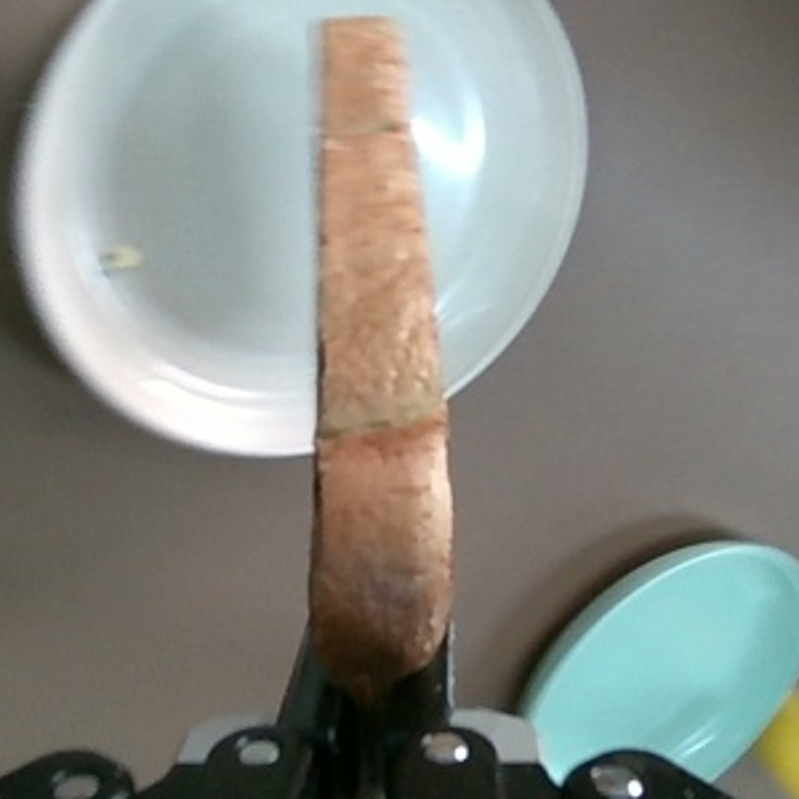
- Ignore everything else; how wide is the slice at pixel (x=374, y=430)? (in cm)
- around 1.4 cm
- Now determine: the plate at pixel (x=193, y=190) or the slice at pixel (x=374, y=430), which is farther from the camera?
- the plate
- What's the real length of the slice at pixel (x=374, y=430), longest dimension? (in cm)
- around 9.5 cm
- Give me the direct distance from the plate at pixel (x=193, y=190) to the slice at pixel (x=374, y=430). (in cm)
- around 25.5 cm
